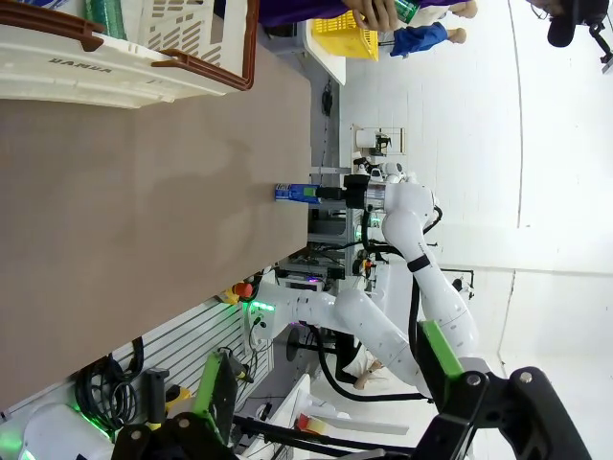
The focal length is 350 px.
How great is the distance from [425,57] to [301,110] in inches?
142.16

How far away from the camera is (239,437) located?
93.9 cm

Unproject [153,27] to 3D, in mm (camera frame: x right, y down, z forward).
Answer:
(-229, -311, 418)

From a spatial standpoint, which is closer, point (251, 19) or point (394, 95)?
point (251, 19)

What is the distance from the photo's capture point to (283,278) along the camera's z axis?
3148 millimetres

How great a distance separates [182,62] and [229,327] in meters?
0.868

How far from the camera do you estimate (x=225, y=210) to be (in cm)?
73.2

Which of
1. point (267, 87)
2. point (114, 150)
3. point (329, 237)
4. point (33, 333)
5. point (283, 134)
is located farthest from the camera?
point (329, 237)

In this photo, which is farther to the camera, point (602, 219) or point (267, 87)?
point (602, 219)

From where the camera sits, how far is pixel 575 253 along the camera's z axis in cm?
339.2

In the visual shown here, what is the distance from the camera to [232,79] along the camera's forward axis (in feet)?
1.141

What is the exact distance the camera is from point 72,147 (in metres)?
0.361

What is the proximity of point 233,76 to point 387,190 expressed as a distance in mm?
605

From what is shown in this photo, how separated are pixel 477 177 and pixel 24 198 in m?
4.292

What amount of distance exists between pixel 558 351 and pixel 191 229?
488.4 cm

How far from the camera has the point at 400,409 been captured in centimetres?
315.4

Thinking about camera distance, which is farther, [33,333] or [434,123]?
[434,123]

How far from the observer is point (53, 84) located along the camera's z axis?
262mm

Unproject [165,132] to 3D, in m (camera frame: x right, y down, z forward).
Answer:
(-0.236, -0.171, 0.527)

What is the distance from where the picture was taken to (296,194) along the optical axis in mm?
941

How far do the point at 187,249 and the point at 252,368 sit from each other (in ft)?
2.258

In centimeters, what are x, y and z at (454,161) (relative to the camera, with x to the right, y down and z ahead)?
(178.7, -90.1, 390.3)

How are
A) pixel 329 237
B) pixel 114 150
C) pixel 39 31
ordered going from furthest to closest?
pixel 329 237
pixel 114 150
pixel 39 31
